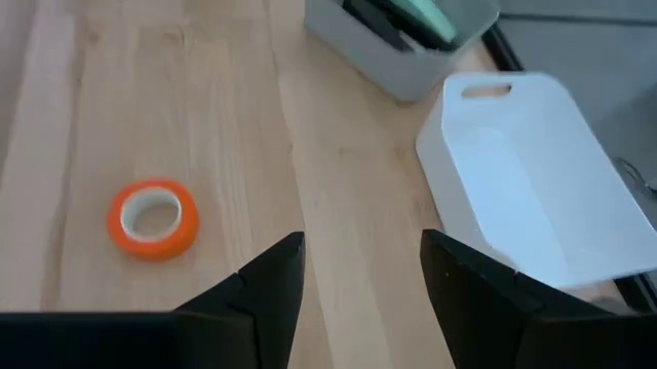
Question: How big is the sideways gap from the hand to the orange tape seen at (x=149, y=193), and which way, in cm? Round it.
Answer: 15 left

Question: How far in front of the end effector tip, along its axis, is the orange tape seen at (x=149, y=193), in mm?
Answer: 143

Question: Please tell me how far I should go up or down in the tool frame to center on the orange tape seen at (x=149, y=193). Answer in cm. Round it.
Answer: 4 down

